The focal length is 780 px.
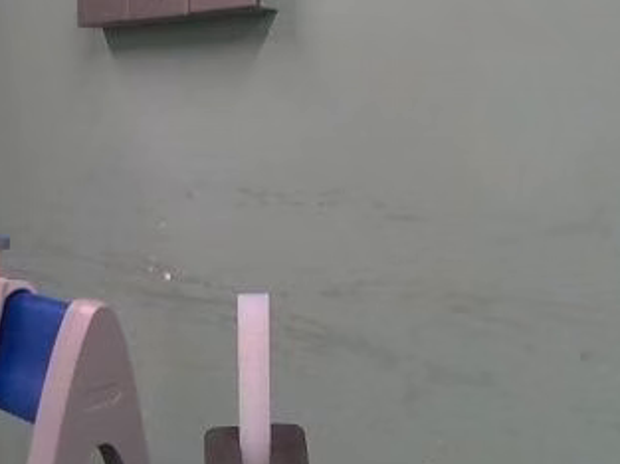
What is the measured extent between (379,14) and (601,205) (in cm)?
25.1

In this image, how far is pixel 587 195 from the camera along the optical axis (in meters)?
0.65

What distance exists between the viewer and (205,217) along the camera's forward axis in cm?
84.6

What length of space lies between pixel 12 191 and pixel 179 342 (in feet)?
1.09

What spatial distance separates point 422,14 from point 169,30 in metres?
0.30

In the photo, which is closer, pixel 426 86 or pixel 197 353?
pixel 426 86

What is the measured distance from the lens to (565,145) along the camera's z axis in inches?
25.59

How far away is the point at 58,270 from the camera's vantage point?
979mm

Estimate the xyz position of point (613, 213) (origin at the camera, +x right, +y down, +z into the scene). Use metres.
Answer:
(0.232, -0.016, 0.638)

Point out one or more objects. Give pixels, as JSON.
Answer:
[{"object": "rod", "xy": [254, 441]}]

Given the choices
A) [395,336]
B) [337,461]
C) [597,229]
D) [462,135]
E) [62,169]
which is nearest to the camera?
[597,229]

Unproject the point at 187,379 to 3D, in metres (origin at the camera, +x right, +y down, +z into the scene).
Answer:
(-0.140, 0.165, 0.883)

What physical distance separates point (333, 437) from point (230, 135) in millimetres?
320

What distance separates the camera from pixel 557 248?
0.66 meters

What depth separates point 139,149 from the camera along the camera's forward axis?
34.85 inches

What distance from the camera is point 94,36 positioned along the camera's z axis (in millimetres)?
906

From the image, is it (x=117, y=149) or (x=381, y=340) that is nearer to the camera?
(x=381, y=340)

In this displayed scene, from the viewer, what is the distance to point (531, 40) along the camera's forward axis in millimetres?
653
